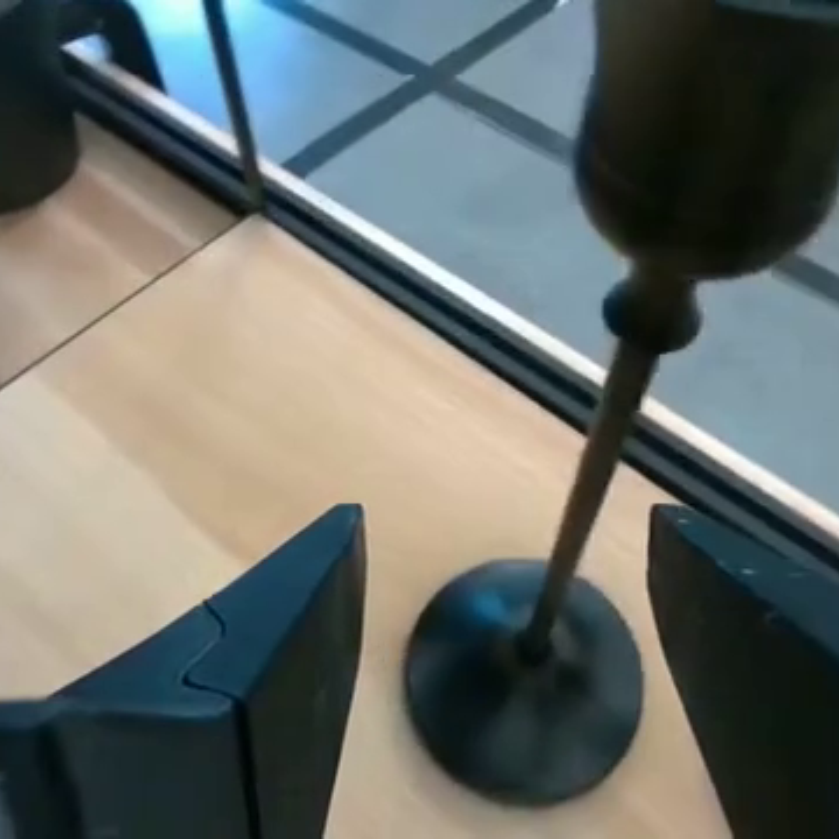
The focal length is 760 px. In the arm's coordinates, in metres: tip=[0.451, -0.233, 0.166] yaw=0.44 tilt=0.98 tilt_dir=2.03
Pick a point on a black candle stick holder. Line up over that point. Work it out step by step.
Black candle stick holder: at (523, 677)
Going straight down, the gripper lands at: (502, 743)
Gap right in the picture: about 0.006 m
Gap up in the picture: about 0.016 m
Picture right, in the arm's axes = (cos(yaw), sin(yaw)) = (cos(0.44), sin(0.44)) = (0.905, 0.426)
Picture up, in the arm's axes = (-sin(yaw), cos(yaw)) = (-0.426, 0.905)
Move = gap right * picture right + gap up * picture up = 0.006 * (0.905, 0.426) + 0.016 * (-0.426, 0.905) = (-0.001, 0.017) m
Goal = tip + move = (0.451, -0.233) + (-0.001, 0.017) = (0.450, -0.216) m
Length of the move = sqrt((-0.001)^2 + 0.017^2) = 0.017 m
Lined up to begin with (within 0.02 m)? 0.017 < 0.02, so yes
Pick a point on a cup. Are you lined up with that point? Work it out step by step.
Cup: at (749, 117)
Going straight down, the gripper lands at: (502, 743)
Gap right in the picture: about 0.014 m
Gap up in the picture: about 0.002 m
Picture right, in the arm's axes = (cos(yaw), sin(yaw)) = (cos(0.44), sin(0.44)) = (0.905, 0.426)
Picture up, in the arm's axes = (-sin(yaw), cos(yaw)) = (-0.426, 0.905)
Move = gap right * picture right + gap up * picture up = 0.014 * (0.905, 0.426) + 0.002 * (-0.426, 0.905) = (0.012, 0.008) m
Goal = tip + move = (0.451, -0.233) + (0.012, 0.008) = (0.463, -0.225) m
Length of the move = sqrt(0.012^2 + 0.008^2) = 0.014 m
Lined up (within 0.02 m)? 0.014 < 0.02, so yes
